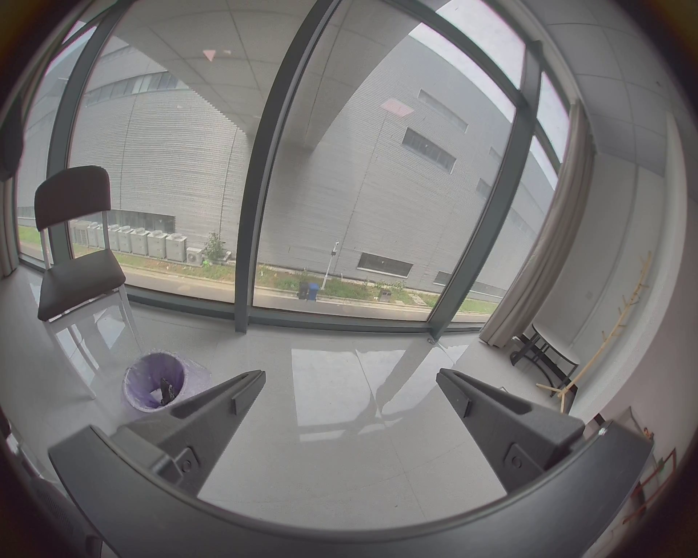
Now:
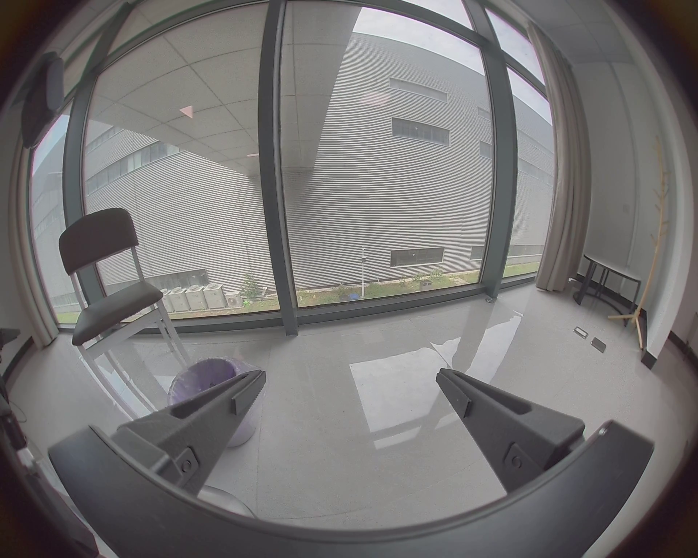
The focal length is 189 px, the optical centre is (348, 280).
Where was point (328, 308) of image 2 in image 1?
[281, 314]
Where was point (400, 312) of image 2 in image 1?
[346, 333]
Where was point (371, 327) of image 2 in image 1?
[316, 342]
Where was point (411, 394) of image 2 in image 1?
[334, 415]
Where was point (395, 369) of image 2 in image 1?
[326, 390]
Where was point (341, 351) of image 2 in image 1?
[282, 360]
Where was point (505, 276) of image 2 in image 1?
[454, 319]
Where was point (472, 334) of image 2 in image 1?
[404, 372]
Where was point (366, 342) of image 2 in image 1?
[307, 357]
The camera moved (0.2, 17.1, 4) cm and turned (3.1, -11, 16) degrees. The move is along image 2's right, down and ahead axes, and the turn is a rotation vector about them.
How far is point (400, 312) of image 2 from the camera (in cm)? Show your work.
Same point in image 1: (346, 333)
Lens distortion: small
Corrected for the turn = (346, 333) rotated by (-3.1, 11, -16) degrees = (399, 339)
Parallax in y = 339 − 312 = 27 px
Pixels from centre = 339 − 280 = 59 px
Depth = (focal length × move down − pixels from centre × move ahead) / parallax = (189 × 17.1 − 59 × 4) / 27 = (3231.9 − 236) / 27 = 2995.9 / 27 = 111.0 cm
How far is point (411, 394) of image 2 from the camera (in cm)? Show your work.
Same point in image 1: (334, 415)
Lens distortion: too large to triangulate
Depth ≈ 61.5 cm
